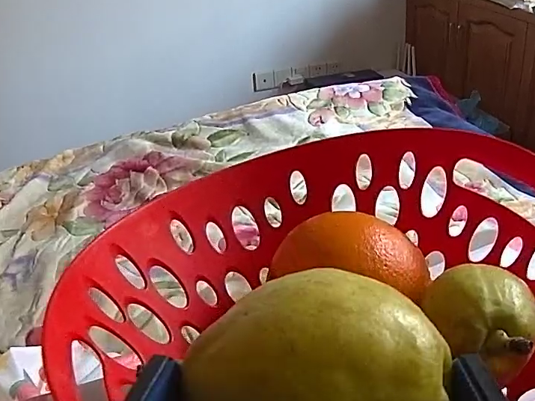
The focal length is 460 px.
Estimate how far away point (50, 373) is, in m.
0.121
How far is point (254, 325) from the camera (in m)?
0.098
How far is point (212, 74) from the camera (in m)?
1.800
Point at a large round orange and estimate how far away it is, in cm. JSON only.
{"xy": [361, 243], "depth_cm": 21.2}
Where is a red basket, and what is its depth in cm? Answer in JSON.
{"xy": [191, 236], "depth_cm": 24.5}
